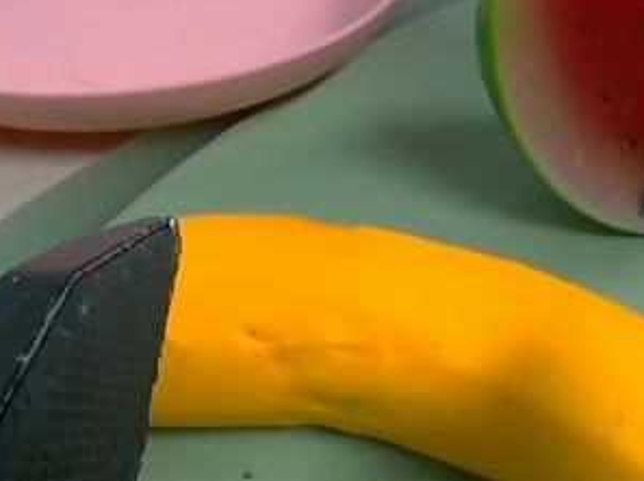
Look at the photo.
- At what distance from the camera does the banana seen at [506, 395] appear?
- Measured from the camera, the banana seen at [506, 395] is 15.0 cm away.
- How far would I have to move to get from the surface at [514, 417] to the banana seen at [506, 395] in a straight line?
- The distance from the surface at [514, 417] to the banana seen at [506, 395] is 0.4 cm.
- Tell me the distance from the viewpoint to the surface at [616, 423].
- The estimated depth of the surface at [616, 423] from the camera is 14.1 cm.
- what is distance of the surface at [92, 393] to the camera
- From the viewpoint of this photo, the surface at [92, 393] is 7.9 cm away.
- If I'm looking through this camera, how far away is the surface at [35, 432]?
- The surface at [35, 432] is at a depth of 6.9 cm.
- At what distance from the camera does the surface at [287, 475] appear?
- The camera depth at the surface at [287, 475] is 16.5 cm.
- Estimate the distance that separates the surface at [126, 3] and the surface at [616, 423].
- The surface at [616, 423] lies at a distance from the surface at [126, 3] of about 22.5 cm.
